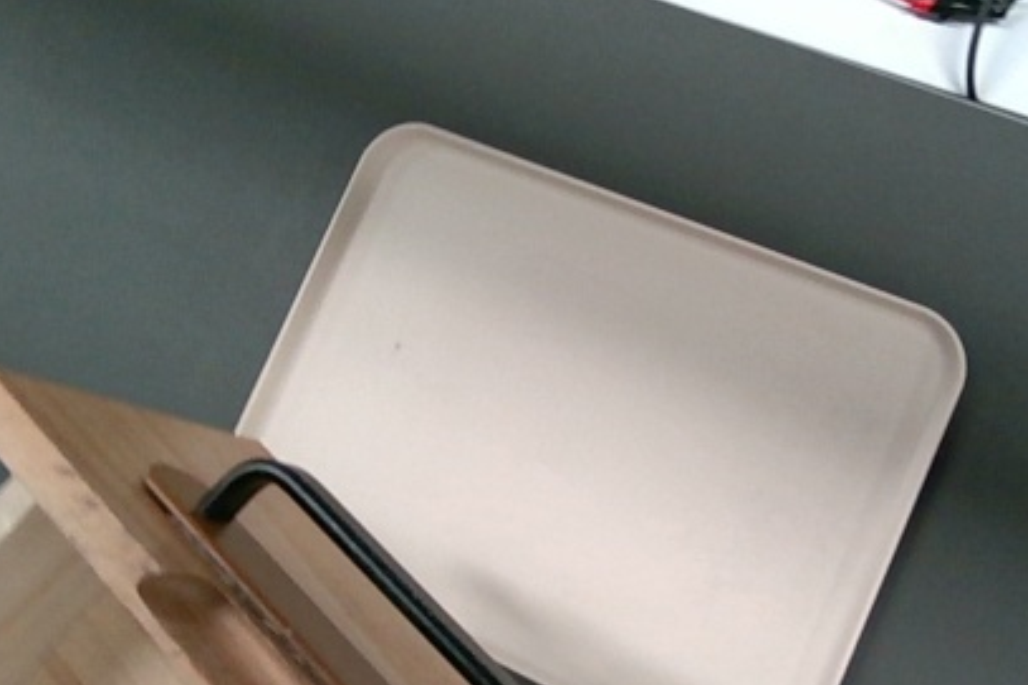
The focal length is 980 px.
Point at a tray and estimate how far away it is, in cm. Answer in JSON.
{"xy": [642, 438], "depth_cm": 55.3}
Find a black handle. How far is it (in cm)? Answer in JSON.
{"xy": [226, 496], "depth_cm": 29.5}
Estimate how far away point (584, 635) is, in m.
0.541
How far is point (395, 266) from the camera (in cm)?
59.9
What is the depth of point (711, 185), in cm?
56.9
